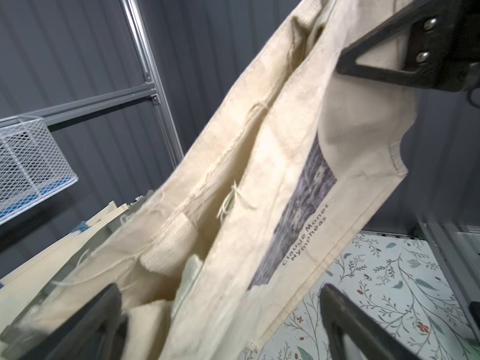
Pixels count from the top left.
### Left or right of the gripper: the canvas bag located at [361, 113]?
To bring the tool in line with the canvas bag located at [361, 113], nudge it right.

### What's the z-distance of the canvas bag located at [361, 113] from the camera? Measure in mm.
The canvas bag located at [361, 113] has a depth from the camera of 202 millimeters.

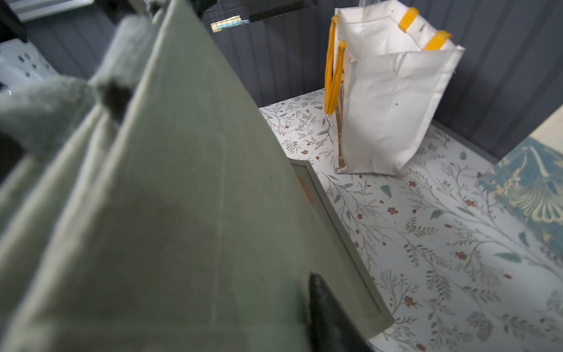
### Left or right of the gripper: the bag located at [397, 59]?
To bring the tool in line with the bag located at [397, 59], nudge it right.

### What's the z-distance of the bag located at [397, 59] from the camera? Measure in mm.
The bag located at [397, 59] has a depth from the camera of 291 millimeters.

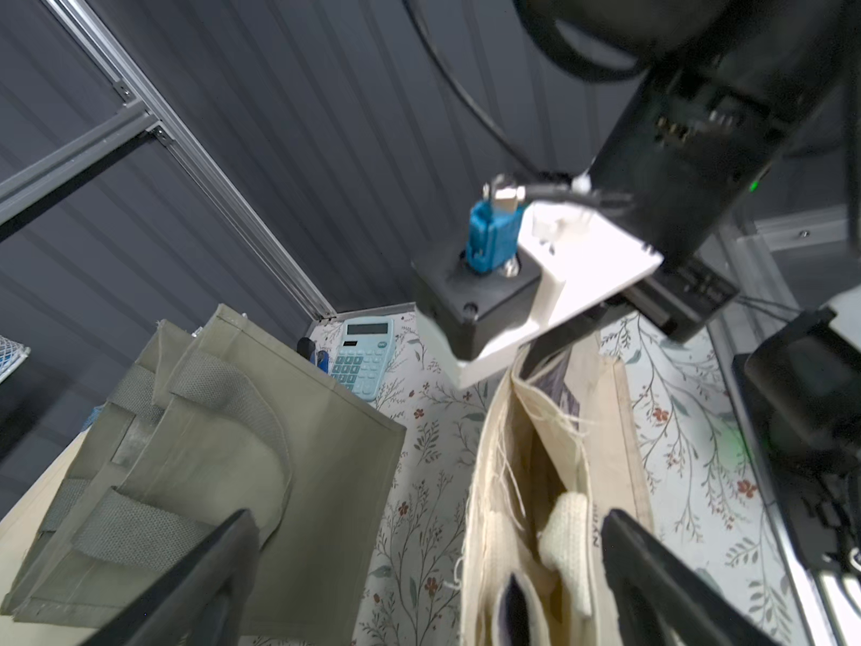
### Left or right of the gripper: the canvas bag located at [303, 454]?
To bring the tool in line with the canvas bag located at [303, 454], nudge it left.

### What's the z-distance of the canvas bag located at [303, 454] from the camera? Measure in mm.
The canvas bag located at [303, 454] has a depth from the camera of 400 millimeters.

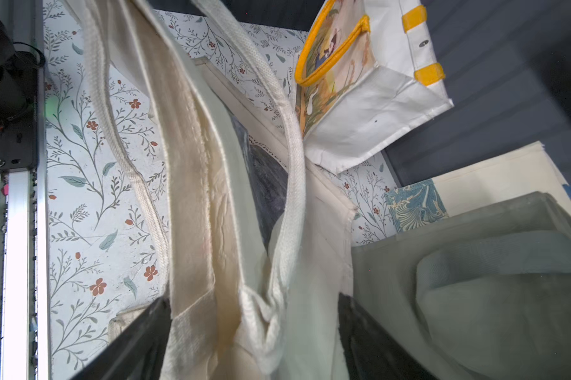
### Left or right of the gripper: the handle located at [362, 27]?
To bring the tool in line with the handle located at [362, 27], nudge it right.

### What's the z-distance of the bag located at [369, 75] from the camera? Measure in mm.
The bag located at [369, 75] has a depth from the camera of 281 millimeters.

